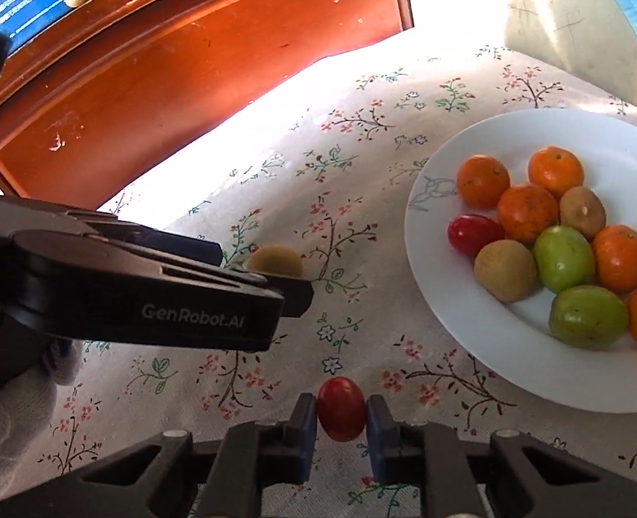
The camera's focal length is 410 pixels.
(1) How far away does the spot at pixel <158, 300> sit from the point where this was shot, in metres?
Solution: Roughly 0.105 m.
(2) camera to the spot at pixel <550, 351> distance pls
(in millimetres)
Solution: Close to 154 mm.
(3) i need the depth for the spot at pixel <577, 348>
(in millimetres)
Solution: I'd say 151 mm.
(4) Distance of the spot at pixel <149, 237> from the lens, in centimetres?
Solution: About 19.2 cm.
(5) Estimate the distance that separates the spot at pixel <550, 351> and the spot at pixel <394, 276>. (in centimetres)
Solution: Somewhere around 8.9 cm.
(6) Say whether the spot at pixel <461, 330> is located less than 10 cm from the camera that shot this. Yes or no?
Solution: no
